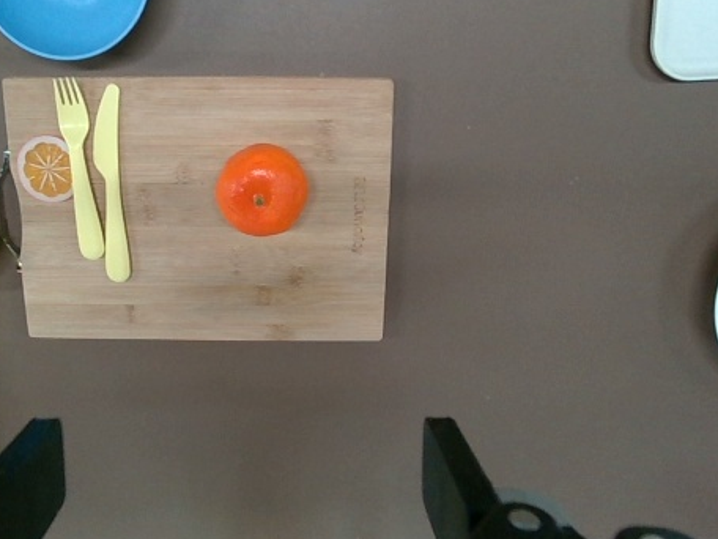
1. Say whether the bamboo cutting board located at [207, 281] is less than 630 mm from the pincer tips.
Yes
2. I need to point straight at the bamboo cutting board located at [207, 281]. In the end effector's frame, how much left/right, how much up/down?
Left by 59 mm; down by 44 mm
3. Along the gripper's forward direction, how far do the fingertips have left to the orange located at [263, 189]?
313 mm
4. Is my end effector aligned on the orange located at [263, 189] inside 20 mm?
No
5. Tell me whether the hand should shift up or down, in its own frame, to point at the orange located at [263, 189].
Up
